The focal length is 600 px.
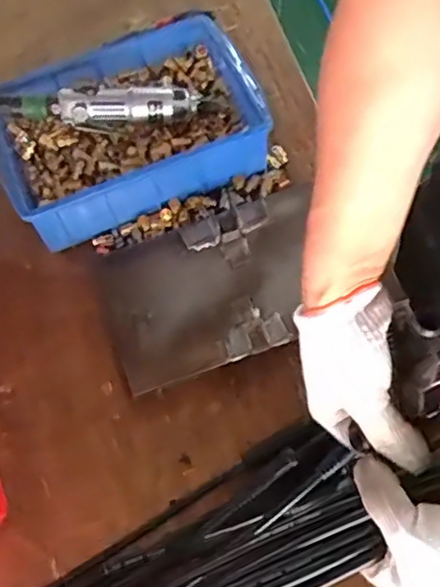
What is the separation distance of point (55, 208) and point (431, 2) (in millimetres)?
414

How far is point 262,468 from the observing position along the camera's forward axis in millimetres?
538

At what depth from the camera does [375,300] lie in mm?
432

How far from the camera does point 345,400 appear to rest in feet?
1.416

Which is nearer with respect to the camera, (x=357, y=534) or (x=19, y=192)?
(x=357, y=534)

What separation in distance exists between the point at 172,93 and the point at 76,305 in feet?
0.857

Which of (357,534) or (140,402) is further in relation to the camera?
(140,402)

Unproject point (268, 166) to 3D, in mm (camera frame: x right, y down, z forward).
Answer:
(58, -149, 722)

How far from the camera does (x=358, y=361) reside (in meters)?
0.417

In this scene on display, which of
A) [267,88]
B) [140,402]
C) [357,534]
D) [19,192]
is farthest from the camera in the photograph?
[267,88]

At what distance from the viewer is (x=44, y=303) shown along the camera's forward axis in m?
0.665

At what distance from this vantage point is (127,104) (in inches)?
27.37

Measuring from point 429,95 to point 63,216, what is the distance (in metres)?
0.402

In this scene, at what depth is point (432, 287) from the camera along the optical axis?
0.610m

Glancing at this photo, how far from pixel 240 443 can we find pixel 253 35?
1.891 feet

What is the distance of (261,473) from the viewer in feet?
1.761

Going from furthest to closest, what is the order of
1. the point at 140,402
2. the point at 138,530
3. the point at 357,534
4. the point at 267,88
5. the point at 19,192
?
the point at 267,88 > the point at 19,192 > the point at 140,402 > the point at 138,530 > the point at 357,534

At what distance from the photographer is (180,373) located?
0.607 meters

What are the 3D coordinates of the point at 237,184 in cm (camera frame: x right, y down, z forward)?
(2.0, -12.6, 71.0)

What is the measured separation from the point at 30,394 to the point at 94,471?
0.109 meters

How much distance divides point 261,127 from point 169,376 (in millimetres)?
284

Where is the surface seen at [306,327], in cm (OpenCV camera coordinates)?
(6.3, 2.5, 43.8)

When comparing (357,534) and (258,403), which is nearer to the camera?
(357,534)
